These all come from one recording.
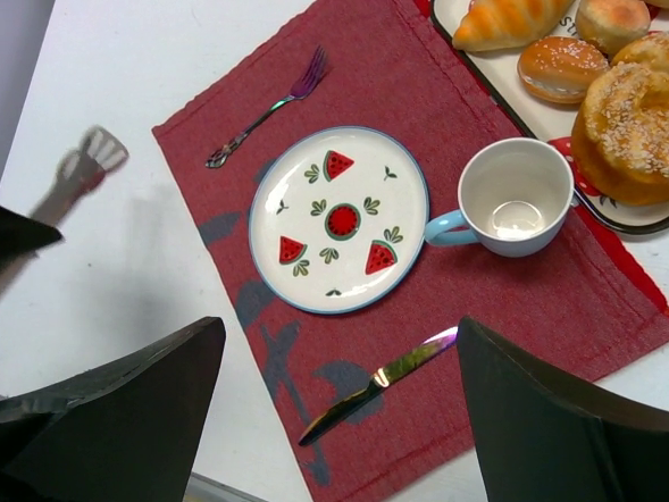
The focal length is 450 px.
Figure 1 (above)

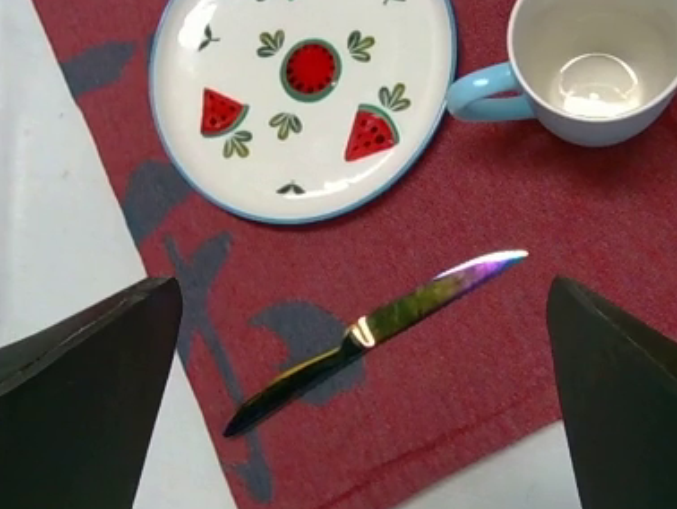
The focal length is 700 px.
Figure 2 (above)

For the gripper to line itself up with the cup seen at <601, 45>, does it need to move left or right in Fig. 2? right
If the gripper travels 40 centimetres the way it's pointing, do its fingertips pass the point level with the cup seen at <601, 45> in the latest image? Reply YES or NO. YES
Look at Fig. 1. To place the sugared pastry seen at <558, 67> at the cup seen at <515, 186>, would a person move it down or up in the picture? down
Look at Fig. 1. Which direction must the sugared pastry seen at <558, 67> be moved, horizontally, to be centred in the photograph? left
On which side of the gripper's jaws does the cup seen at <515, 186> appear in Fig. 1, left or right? right
